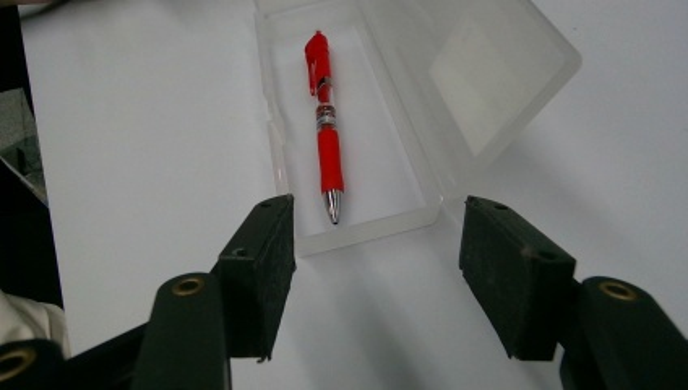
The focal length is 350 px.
Find the depth of point (x=395, y=194). I need it in millimetres. Just the number.
180
what is distance of point (x=195, y=51) to the camera
I need it in millimetres. Just the number.
266
camera to point (x=442, y=182) distance pls
I need it in millimetres. Just the number.
180
